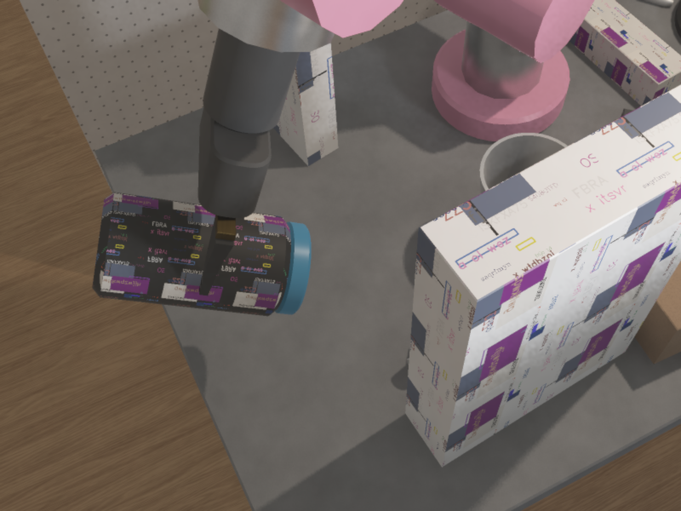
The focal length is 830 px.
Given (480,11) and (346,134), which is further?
(346,134)

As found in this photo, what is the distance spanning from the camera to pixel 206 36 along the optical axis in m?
1.197

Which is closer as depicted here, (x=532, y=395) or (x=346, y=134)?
(x=532, y=395)

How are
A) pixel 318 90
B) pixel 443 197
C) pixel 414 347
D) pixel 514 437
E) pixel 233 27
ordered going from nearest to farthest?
1. pixel 233 27
2. pixel 414 347
3. pixel 514 437
4. pixel 318 90
5. pixel 443 197

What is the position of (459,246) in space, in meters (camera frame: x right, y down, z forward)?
(0.063, -0.005, 0.446)

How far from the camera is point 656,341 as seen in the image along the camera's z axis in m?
0.696

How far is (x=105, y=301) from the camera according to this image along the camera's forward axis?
1663mm

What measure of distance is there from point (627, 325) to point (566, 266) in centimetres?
21.9

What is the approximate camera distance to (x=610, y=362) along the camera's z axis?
2.359 feet

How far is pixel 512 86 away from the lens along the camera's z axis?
32.00 inches

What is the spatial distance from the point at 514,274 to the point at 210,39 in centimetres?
88.0

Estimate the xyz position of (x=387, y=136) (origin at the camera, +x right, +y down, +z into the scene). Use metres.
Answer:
(0.048, -0.122, 0.855)

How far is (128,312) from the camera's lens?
5.410 ft

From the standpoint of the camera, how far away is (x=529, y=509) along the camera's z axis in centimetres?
142.2

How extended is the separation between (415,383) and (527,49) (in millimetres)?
314

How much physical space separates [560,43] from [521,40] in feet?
0.195

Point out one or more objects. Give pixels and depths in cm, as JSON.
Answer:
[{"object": "jar", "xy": [175, 253], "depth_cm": 56.7}, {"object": "box", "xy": [543, 278], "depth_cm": 45.7}]

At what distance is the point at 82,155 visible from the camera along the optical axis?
1855mm
